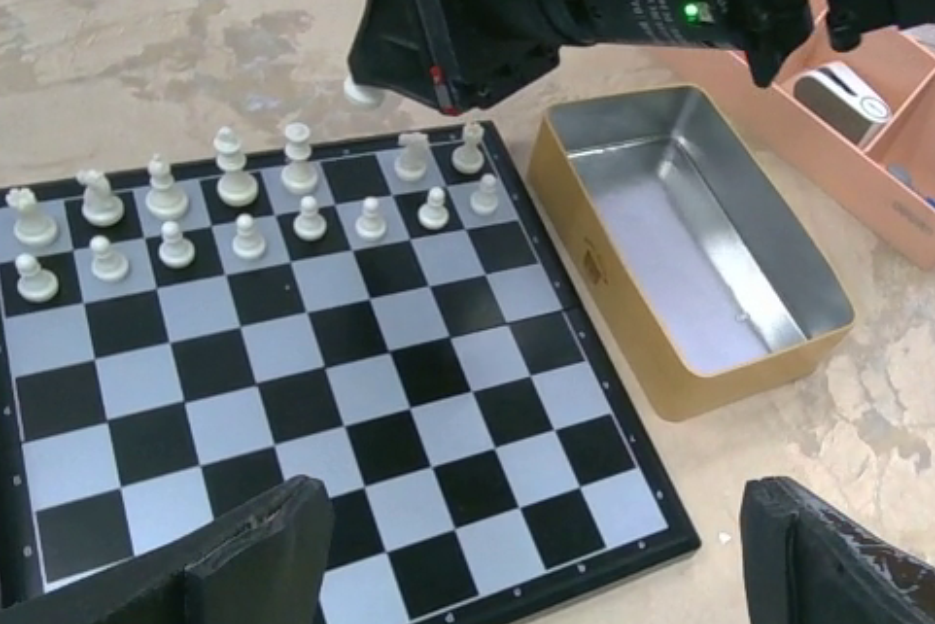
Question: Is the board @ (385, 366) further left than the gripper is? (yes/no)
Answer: yes

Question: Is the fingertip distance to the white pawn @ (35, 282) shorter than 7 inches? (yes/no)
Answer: no

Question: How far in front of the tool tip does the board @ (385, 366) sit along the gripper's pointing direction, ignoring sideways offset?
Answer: Something like 7.4 inches.

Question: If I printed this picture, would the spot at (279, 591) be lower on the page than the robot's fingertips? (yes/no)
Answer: Yes.

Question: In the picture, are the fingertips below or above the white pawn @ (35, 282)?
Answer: In the picture, the fingertips are below the white pawn @ (35, 282).

